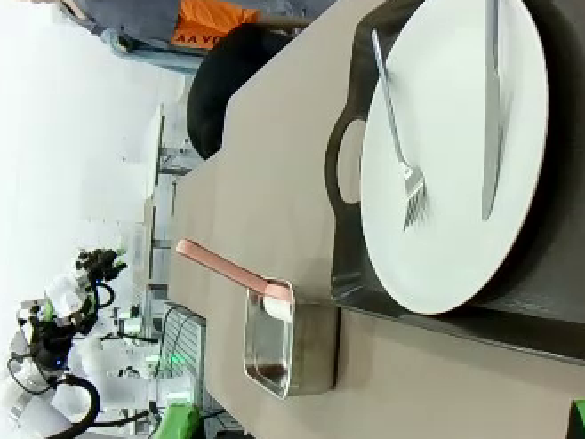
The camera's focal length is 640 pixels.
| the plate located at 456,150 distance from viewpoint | 47 cm |
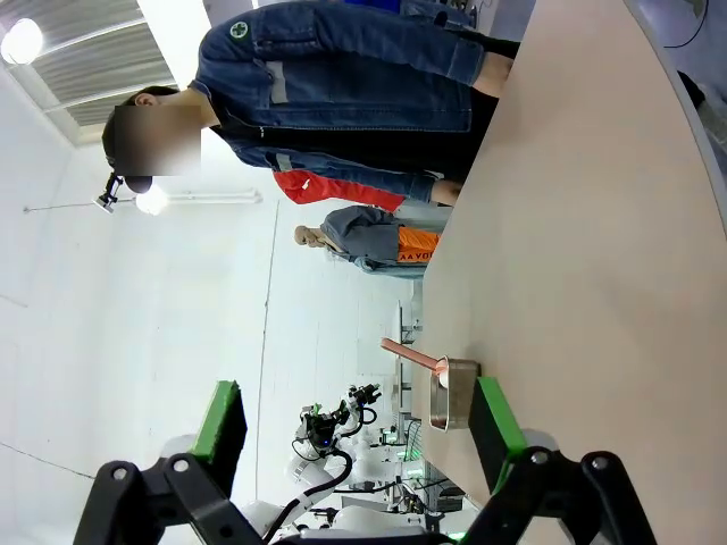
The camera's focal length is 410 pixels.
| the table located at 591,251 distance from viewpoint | 32 cm |
